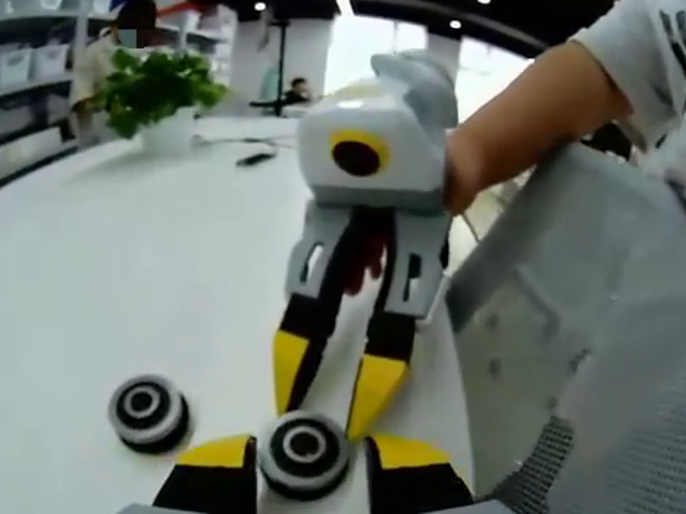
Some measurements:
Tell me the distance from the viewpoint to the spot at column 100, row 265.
The spot at column 100, row 265 sits about 24.5 centimetres away.

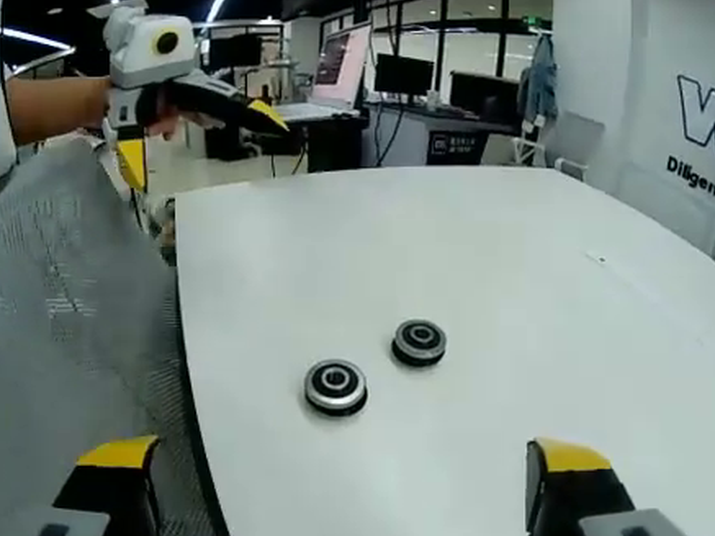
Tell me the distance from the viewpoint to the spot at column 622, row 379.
The spot at column 622, row 379 sits about 25.1 centimetres away.

